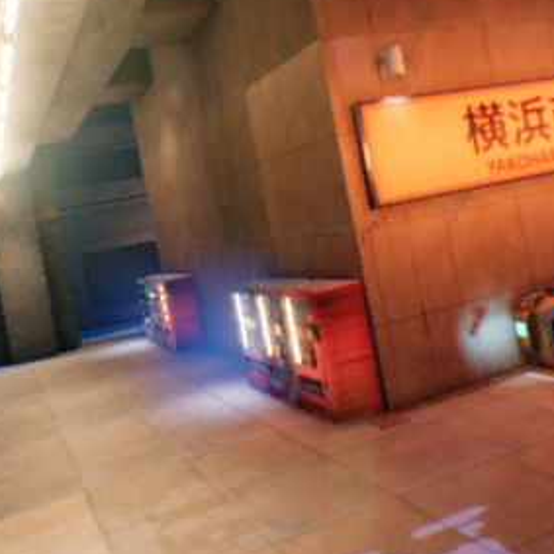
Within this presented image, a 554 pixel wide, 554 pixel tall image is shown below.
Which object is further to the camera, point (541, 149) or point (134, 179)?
point (134, 179)

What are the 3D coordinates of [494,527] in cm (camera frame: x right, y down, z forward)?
(200, 233, 644)

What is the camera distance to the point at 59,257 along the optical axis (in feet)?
68.5

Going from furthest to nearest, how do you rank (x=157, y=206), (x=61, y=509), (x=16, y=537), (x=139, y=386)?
1. (x=157, y=206)
2. (x=139, y=386)
3. (x=61, y=509)
4. (x=16, y=537)

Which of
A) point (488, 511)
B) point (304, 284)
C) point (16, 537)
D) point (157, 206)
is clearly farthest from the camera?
point (157, 206)

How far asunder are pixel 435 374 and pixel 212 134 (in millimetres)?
7247

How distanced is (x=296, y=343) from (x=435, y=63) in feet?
17.0

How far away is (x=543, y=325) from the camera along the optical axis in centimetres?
1056

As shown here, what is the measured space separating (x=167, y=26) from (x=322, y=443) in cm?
894

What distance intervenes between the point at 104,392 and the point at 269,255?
5.12 meters

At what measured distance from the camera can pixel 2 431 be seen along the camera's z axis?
40.8 feet

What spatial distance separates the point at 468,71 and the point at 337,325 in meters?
4.87

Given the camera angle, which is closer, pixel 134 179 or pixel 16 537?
pixel 16 537

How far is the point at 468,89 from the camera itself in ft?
34.4

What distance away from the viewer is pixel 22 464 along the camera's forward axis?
10.3 m

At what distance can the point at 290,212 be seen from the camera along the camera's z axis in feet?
37.8

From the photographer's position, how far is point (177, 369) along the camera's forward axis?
15.5 m

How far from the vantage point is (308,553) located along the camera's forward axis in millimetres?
6437

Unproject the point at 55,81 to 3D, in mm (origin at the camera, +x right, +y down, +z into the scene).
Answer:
(-3751, -3316, 9958)

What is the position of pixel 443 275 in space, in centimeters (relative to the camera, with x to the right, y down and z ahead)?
(261, -9, 1051)

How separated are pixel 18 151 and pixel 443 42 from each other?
11.0 metres

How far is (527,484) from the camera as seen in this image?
718cm

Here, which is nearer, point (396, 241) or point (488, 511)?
point (488, 511)
